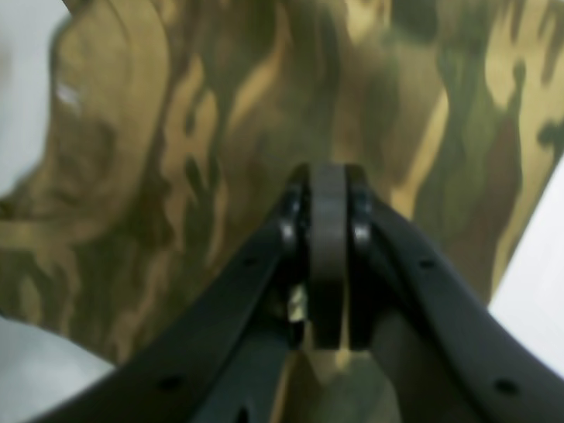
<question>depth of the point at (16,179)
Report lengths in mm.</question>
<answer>279 mm.</answer>
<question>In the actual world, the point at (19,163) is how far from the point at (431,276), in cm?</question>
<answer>Just about 28.5 cm.</answer>
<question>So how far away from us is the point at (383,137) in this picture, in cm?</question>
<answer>Its depth is about 18.9 cm.</answer>
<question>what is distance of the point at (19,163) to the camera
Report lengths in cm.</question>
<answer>Around 28.6 cm.</answer>
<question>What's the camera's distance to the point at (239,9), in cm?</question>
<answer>About 22.6 cm.</answer>
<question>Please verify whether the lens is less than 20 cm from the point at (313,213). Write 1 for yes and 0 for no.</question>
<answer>1</answer>
